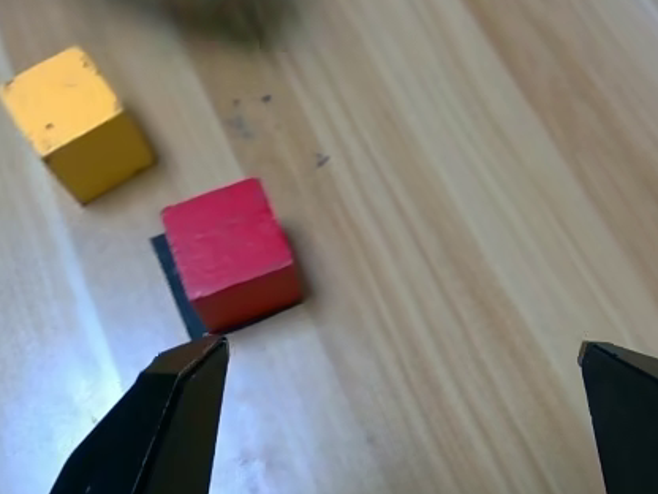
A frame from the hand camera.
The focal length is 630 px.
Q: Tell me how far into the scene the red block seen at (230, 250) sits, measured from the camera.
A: Approximately 8.9 in
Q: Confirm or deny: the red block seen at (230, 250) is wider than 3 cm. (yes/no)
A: Yes
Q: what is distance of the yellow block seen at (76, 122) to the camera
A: Approximately 9.6 in
